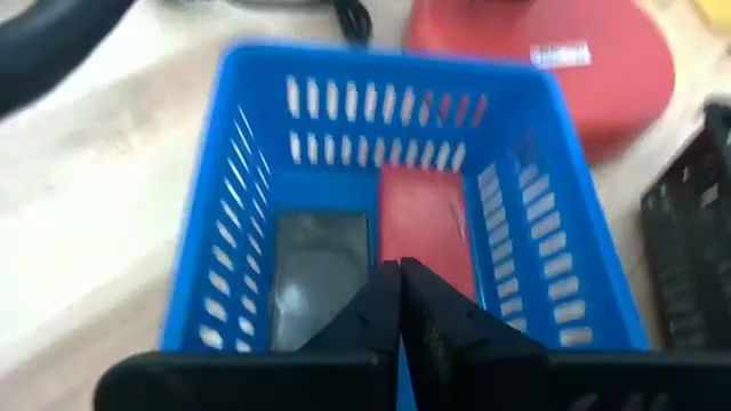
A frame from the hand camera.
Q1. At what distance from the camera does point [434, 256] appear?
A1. 14.7 centimeters

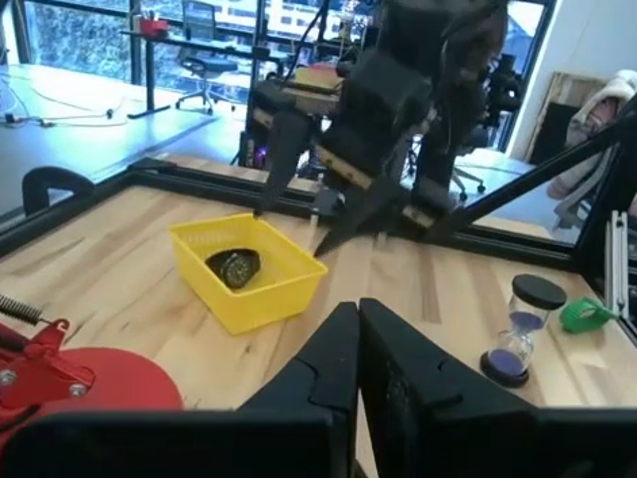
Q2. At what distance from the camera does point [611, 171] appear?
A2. 59.8 centimeters

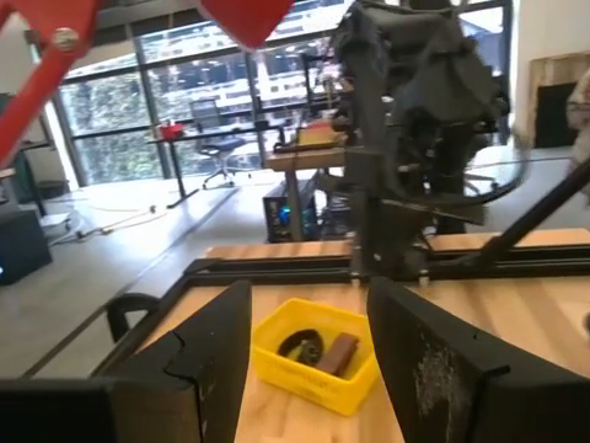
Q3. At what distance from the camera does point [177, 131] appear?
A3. 470.3 centimeters

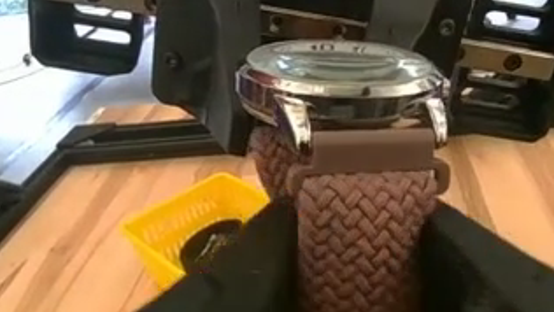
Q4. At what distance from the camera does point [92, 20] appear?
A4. 19.7 centimeters

